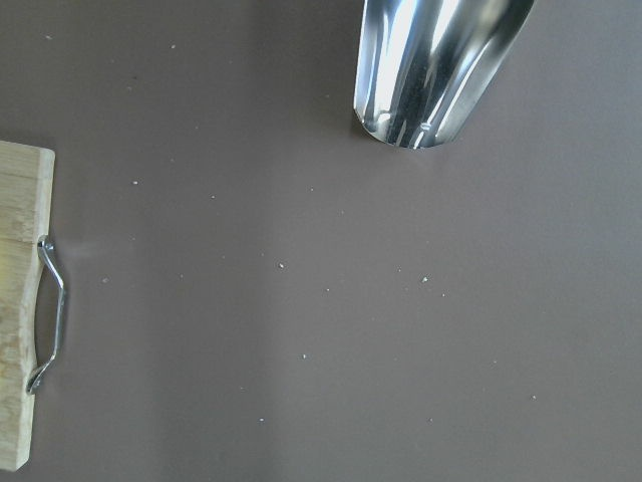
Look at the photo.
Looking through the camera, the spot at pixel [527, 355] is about 34.4 centimeters away.
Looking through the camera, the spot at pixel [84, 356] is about 34.8 centimeters away.
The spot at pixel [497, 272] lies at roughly 33.5 centimeters from the camera.
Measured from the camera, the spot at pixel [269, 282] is 33.8 centimeters away.
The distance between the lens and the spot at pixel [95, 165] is 32.8 centimeters.
